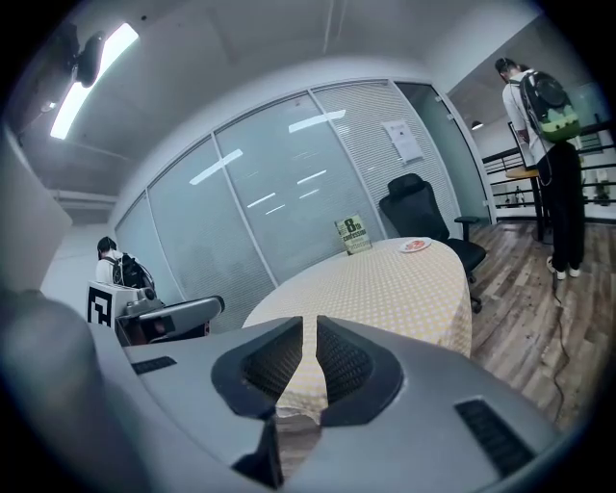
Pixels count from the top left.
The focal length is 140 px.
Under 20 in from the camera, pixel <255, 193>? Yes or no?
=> no
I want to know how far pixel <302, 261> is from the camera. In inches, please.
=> 50.0
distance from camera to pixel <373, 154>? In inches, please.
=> 46.7
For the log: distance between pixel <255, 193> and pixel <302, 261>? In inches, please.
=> 28.9
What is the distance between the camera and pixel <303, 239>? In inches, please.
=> 49.2
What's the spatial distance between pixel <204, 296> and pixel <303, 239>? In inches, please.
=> 46.5
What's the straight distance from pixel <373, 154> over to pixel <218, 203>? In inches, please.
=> 60.0
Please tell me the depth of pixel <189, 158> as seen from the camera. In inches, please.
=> 44.7
